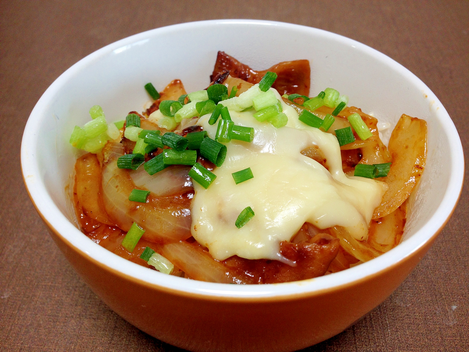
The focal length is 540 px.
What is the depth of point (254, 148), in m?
0.183
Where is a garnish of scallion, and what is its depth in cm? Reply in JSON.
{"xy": [132, 237], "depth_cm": 18.1}
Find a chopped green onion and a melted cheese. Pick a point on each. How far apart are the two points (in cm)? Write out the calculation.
Chopped green onion: pixel (179, 157), depth ~ 18.1 cm
Melted cheese: pixel (278, 191), depth ~ 17.2 cm
Offset across the image ~ 3.4 cm
Depth offset = 18.1 - 17.2 = 0.9 cm
Total distance = sqrt(offset across the image**2 + depth offset**2) = sqrt(3.4**2 + 0.9**2) = 3.5 cm
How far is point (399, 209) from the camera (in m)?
0.200
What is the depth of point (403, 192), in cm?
19.8
